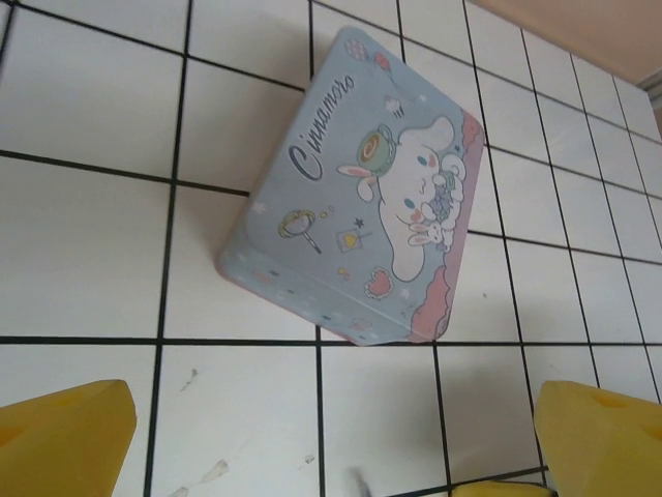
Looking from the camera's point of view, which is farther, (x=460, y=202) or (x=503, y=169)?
(x=503, y=169)

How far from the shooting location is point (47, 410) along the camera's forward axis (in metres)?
0.075

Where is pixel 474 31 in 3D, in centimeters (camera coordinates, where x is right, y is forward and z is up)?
(16.8, 47.0, 25.4)

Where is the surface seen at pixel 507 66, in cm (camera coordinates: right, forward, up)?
(21.1, 48.0, 21.8)

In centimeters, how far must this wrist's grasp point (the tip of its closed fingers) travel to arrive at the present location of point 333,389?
18.5

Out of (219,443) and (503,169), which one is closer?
(219,443)

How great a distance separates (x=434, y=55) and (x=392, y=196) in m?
0.260

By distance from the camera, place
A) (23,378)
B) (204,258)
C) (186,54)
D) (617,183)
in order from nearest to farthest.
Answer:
(23,378) < (204,258) < (186,54) < (617,183)

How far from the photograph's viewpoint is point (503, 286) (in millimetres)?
371

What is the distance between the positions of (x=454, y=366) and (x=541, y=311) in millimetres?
126

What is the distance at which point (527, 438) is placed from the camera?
0.333 metres

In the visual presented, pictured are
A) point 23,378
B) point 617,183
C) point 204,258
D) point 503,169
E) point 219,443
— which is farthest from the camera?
point 617,183

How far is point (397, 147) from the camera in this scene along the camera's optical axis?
254 millimetres

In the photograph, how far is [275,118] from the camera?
12.19 inches

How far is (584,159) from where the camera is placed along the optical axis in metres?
0.502

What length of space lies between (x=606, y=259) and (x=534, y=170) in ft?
0.441

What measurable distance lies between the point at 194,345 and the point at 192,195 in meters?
0.095

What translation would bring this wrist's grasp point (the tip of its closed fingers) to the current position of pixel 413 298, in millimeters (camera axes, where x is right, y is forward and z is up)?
(45, 132, 8)

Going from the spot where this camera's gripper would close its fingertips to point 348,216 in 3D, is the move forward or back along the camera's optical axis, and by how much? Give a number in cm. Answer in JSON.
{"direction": "forward", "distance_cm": 12.7}

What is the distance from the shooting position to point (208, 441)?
8.96 inches

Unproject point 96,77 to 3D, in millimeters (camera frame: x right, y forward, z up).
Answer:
(-147, 257, 110)

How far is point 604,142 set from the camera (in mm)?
539

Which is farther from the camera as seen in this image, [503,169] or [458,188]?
[503,169]

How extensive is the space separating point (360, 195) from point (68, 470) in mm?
184

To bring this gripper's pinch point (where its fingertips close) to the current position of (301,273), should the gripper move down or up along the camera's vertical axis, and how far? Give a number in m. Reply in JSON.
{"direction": "up", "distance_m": 0.023}

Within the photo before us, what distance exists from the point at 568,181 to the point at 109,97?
1.540ft

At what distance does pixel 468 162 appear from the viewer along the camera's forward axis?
11.05 inches
